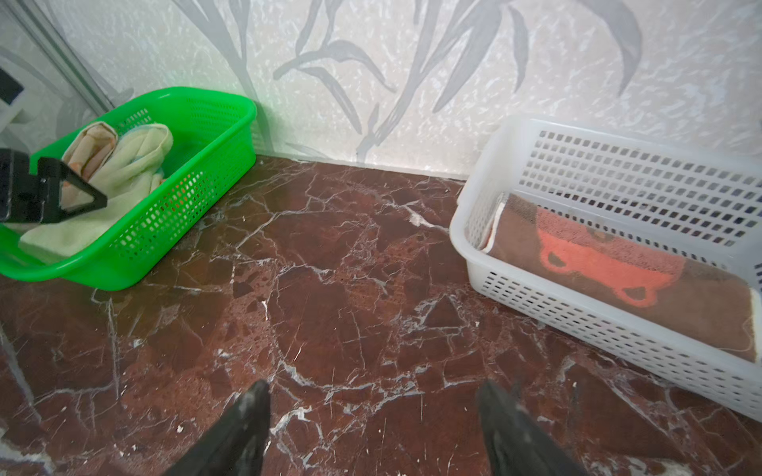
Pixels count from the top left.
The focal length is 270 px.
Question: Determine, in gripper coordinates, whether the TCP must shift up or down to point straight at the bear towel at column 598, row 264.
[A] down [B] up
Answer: [A] down

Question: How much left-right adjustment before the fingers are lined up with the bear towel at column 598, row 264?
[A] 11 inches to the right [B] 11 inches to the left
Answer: [A] 11 inches to the right

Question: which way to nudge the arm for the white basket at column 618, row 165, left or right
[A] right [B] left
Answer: [A] right

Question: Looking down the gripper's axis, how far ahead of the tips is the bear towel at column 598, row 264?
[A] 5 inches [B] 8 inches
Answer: [B] 8 inches

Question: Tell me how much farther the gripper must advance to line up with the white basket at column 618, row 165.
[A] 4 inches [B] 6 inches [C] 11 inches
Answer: [C] 11 inches

